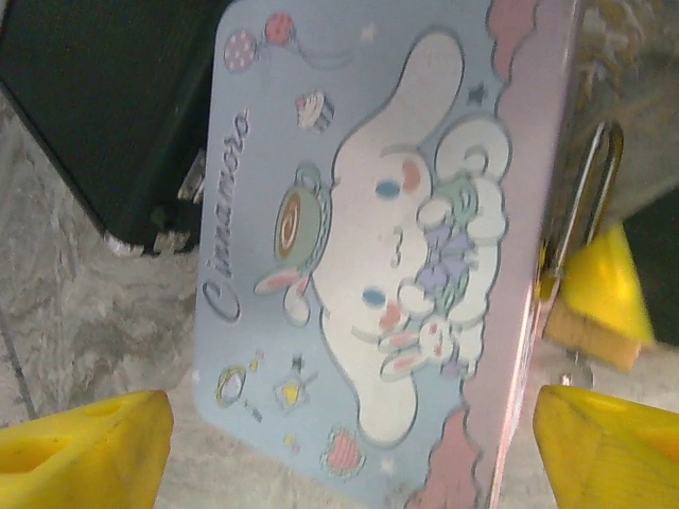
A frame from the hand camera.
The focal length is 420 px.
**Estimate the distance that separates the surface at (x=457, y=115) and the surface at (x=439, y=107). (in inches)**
Around 0.2 inches.

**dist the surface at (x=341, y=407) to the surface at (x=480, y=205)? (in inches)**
Around 3.2 inches.

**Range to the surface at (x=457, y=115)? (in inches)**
Around 4.5 inches.

